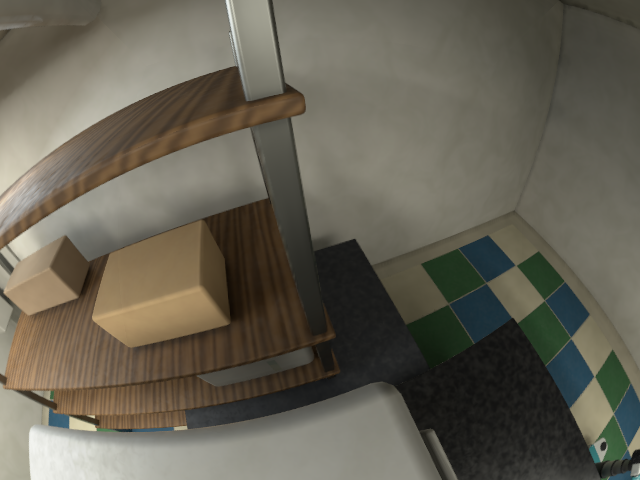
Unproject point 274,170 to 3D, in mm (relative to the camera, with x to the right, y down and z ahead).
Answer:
(-72, -111, 395)

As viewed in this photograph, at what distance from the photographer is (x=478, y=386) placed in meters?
1.09

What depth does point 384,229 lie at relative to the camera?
2.52m

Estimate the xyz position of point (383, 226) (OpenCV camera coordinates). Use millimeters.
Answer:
(625, -133, 2479)

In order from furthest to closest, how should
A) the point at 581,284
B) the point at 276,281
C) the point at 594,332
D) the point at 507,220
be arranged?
the point at 507,220 > the point at 581,284 > the point at 594,332 > the point at 276,281

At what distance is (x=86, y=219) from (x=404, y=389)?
7.984 feet

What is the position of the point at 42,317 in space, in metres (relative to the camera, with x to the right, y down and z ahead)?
(-1.828, 0.510, 0.921)

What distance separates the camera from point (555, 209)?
2462 millimetres

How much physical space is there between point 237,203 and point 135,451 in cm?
166.0

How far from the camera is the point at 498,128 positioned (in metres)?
2.05

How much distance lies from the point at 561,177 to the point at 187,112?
3.89 meters

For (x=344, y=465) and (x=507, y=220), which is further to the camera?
(x=507, y=220)

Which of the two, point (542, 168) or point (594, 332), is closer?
point (594, 332)

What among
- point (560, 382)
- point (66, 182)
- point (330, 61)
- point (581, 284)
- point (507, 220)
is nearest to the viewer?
point (66, 182)

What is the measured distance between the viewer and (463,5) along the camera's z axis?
1.13 meters

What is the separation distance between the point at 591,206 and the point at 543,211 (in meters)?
0.83

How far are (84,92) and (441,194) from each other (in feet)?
10.16

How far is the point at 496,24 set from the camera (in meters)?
1.25

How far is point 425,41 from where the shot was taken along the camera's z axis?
1322mm

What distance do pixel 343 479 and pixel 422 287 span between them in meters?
2.52

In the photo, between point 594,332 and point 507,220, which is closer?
point 594,332

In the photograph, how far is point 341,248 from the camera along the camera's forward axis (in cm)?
200.9

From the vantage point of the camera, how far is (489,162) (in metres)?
2.35
